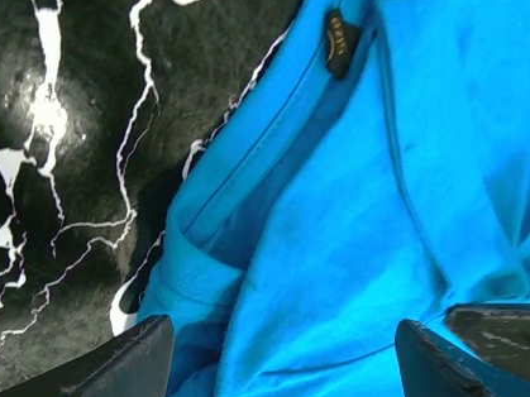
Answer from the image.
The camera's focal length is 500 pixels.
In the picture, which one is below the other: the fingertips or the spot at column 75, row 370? the spot at column 75, row 370
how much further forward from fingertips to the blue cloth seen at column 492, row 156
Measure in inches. 4.3 in
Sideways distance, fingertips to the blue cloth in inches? 3.8 in right
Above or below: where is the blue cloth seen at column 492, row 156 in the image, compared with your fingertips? above
